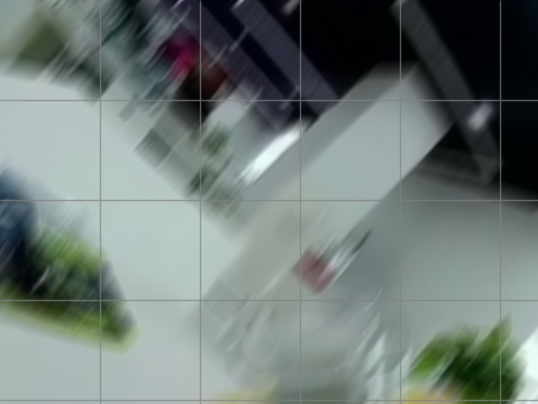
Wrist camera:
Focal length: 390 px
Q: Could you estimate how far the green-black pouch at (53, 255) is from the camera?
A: About 242 millimeters.
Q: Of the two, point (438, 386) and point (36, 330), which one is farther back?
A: Farther: point (438, 386)
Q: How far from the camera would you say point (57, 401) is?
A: Roughly 147 millimeters from the viewpoint.
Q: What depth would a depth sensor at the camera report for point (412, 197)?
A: Roughly 3976 millimeters.
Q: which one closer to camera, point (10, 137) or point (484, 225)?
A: Point (10, 137) is nearer the lens.
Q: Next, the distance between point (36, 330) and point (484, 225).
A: roughly 3503 millimeters
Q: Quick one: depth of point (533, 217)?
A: Around 2690 millimeters.
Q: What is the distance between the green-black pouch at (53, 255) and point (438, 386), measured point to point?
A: Roughly 1123 millimeters.
